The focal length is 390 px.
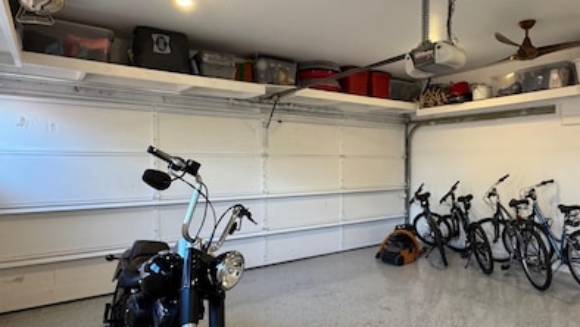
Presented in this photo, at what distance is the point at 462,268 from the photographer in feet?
15.0

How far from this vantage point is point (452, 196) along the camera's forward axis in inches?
207

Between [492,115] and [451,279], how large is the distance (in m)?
2.36

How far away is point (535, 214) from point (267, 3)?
3.74 meters

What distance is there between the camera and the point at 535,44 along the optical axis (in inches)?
157

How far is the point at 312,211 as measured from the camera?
5.56m

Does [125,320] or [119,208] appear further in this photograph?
[119,208]

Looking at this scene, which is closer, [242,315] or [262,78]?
[242,315]

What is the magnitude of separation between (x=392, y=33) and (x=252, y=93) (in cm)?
165

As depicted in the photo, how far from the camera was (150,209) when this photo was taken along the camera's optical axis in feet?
15.0

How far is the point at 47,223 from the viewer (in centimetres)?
414

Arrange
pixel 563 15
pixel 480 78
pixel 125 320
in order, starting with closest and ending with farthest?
pixel 125 320 → pixel 563 15 → pixel 480 78

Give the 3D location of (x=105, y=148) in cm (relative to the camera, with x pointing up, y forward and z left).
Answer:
(15, 433, 181)

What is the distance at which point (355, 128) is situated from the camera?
592 cm

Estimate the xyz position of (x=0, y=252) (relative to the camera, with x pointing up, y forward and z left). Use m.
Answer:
(-0.80, 3.96, 2.51)

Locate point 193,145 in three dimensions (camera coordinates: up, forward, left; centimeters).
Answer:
(21, 475, 105)

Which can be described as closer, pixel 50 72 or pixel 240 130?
pixel 50 72

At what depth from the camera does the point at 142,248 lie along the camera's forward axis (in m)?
2.53

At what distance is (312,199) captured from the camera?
18.3ft

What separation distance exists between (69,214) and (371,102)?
3615 mm

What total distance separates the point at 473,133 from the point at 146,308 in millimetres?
4799

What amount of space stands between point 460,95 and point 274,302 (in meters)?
3.64

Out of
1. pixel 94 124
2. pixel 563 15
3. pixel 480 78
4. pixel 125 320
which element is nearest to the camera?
pixel 125 320
